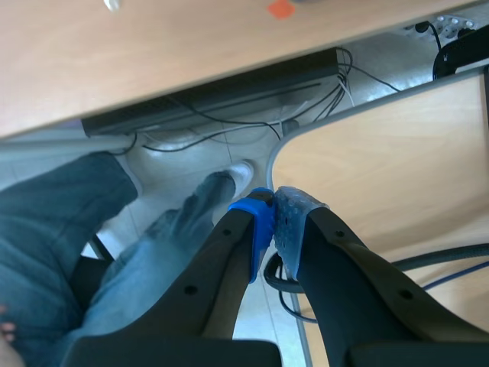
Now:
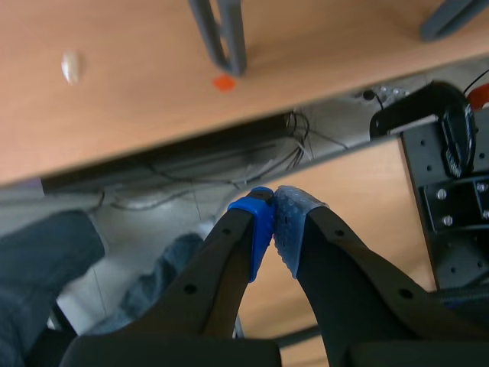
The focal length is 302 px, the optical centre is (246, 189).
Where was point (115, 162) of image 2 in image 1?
[155, 101]
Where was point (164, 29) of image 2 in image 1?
out of view
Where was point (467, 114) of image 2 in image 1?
out of view
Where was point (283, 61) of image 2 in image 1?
out of view
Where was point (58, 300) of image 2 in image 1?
[98, 235]
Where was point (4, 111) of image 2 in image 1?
[45, 44]
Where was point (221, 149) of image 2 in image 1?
[265, 87]
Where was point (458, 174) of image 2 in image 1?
out of view
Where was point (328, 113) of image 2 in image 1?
[372, 48]
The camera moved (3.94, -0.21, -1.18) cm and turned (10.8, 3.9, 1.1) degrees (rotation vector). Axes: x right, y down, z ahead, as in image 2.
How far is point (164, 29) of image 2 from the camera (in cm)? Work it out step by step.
Same point in image 1: out of view, so can't triangulate
Estimated depth ≈ 37.8 cm
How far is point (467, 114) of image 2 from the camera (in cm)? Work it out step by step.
Same point in image 1: out of view, so can't triangulate
Estimated depth ≈ 31.6 cm
